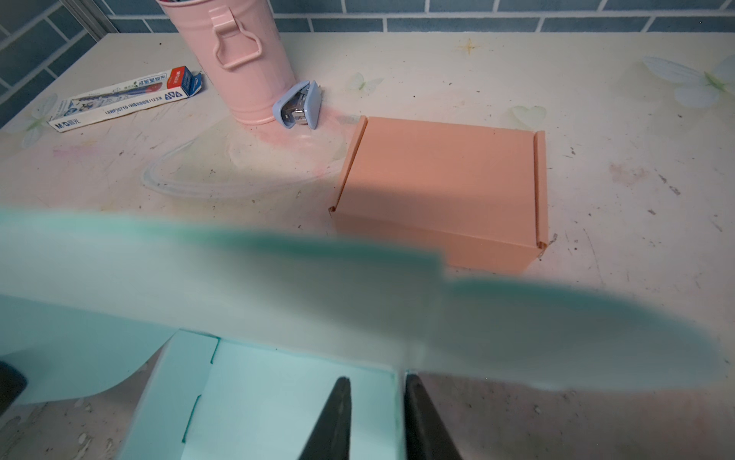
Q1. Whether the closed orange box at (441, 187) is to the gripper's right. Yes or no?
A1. yes

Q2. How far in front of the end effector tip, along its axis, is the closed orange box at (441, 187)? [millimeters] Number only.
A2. 130

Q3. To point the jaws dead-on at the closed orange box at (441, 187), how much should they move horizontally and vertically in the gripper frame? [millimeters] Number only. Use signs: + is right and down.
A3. [54, -33]

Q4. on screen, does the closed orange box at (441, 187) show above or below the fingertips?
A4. above

